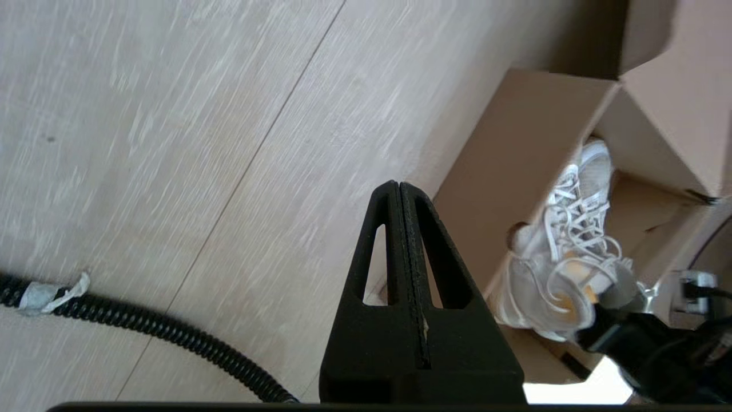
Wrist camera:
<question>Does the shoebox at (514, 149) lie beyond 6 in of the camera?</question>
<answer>Yes.</answer>
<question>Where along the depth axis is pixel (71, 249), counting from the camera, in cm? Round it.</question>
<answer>23 cm.</answer>
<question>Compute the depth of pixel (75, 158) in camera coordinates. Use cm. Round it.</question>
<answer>21 cm.</answer>
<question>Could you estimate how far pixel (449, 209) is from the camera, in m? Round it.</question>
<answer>0.36 m.</answer>
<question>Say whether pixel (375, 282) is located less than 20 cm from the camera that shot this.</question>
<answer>No.</answer>
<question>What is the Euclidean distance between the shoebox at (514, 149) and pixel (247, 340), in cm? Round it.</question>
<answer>29 cm.</answer>
